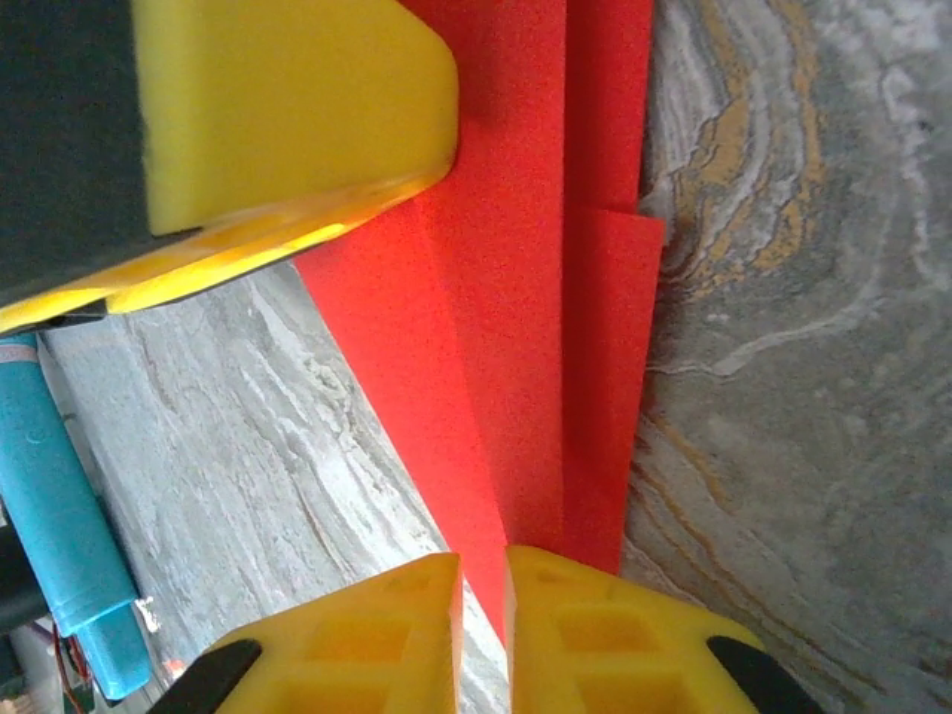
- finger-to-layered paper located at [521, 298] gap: 4.6 centimetres.
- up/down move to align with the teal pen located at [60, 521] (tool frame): Down by 11.0 centimetres.
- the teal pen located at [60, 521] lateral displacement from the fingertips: Left by 19.4 centimetres.
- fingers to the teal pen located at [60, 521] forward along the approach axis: 14.0 centimetres.
